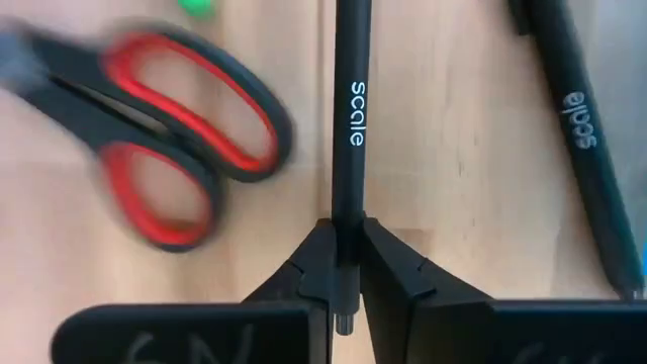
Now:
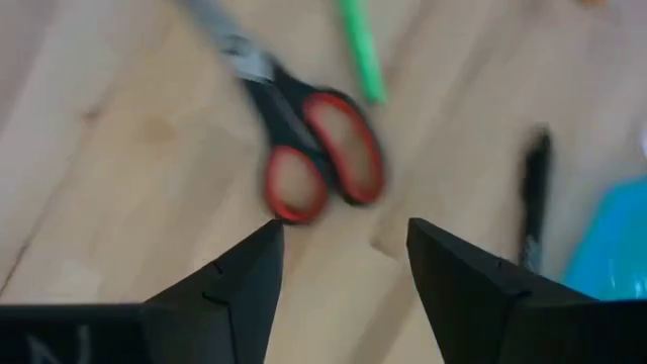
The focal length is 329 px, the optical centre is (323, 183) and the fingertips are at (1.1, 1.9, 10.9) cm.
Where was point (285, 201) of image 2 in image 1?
[167, 216]
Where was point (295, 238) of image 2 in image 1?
[206, 262]
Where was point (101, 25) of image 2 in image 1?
out of view
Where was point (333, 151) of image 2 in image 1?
[187, 119]
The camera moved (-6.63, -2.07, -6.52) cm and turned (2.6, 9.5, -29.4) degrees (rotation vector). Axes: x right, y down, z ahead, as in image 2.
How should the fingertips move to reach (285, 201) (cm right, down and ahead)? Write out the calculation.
In image 1: (167, 216)
Lens distortion: small
Corrected for the turn = (167, 216) rotated by (-2.6, -9.5, 29.4) degrees = (97, 131)
Disparity in x = 97 - 285 = -188 px
Pixels from centre = 97 - 323 = -226 px
Depth = (focal length × move right - pixels from centre × move ahead) / disparity = (329 × (-6.63) - (-226) × (-6.52)) / (-188) = (-2181.27 - 1473.52) / (-188) = -3654.79 / (-188) = 19.4 cm
Right of the camera = (x - centre x) × depth / focal length = (285 - 323) × 19.4 / 329 = -2.2 cm
Down from the camera = (y - centre y) × depth / focal length = (201 - 183) × 19.4 / 329 = 1.1 cm
From the fingertips = (right, down, depth) - fingertips = (-2.2, 1.1, 19.4) - (1.1, 1.9, 10.9) = (-3.3, -0.8, 8.5) cm
Between the fingers? no
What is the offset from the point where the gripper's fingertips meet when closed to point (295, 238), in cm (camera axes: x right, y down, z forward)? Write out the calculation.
In image 1: (206, 262)
Lens distortion: small
Corrected for the turn = (206, 262) rotated by (-2.6, -9.5, 29.4) degrees = (110, 196)
Disparity in x = 110 - 295 = -185 px
Pixels from centre = 110 - 323 = -213 px
Depth = (focal length × move right - pixels from centre × move ahead) / disparity = (329 × (-6.63) - (-213) × (-6.52)) / (-185) = (-2181.27 - 1388.76) / (-185) = -3570.03 / (-185) = 19.3 cm
Right of the camera = (x - centre x) × depth / focal length = (295 - 323) × 19.3 / 329 = -1.6 cm
Down from the camera = (y - centre y) × depth / focal length = (238 - 183) × 19.3 / 329 = 3.2 cm
From the fingertips = (right, down, depth) - fingertips = (-1.6, 3.2, 19.3) - (1.1, 1.9, 10.9) = (-2.7, 1.3, 8.4) cm
Between the fingers? no
